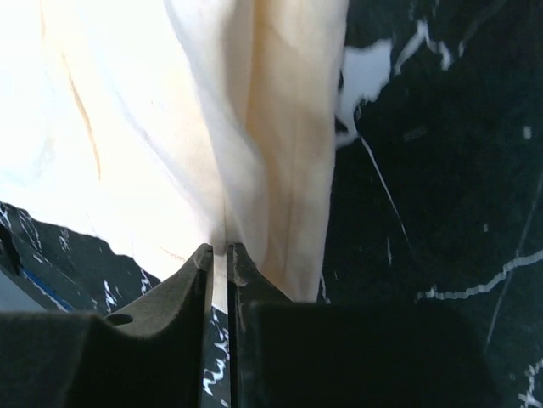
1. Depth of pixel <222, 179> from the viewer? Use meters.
About 0.13m.
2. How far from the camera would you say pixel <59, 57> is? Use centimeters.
About 15cm.
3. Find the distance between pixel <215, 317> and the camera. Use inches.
About 8in.
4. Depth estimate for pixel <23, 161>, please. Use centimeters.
About 21cm.
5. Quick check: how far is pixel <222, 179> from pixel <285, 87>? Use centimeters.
About 4cm.
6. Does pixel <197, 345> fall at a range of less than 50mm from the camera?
Nope.
